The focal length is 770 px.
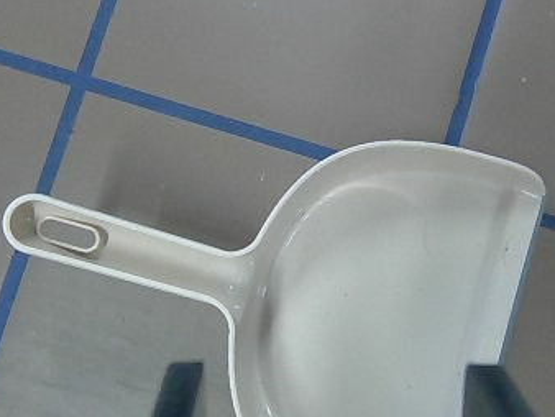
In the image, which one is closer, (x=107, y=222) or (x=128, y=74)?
(x=107, y=222)

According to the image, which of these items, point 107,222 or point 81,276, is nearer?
point 107,222

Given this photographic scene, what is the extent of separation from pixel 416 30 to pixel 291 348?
198mm

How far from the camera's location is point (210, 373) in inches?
16.80

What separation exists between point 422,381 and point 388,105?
15.9 centimetres

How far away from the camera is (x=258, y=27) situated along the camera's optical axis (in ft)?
1.456

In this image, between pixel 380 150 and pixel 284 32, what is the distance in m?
0.094

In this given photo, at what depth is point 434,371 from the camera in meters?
0.432

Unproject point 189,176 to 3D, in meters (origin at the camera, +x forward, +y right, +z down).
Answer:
(0.434, -0.049, -0.018)

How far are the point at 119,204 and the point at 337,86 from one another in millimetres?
141

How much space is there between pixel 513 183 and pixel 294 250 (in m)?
0.123

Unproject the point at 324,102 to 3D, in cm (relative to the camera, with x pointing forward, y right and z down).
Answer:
(44.3, 2.7, -6.1)

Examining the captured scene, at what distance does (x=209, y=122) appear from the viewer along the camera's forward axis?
437 mm

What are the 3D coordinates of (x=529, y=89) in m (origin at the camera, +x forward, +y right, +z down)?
(0.452, 0.148, -0.070)

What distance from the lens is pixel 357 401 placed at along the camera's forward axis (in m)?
0.429

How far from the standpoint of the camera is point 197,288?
0.415m

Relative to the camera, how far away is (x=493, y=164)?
0.401m

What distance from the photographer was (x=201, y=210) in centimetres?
43.3

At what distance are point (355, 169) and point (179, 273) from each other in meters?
0.110

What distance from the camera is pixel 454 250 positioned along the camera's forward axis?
425 mm
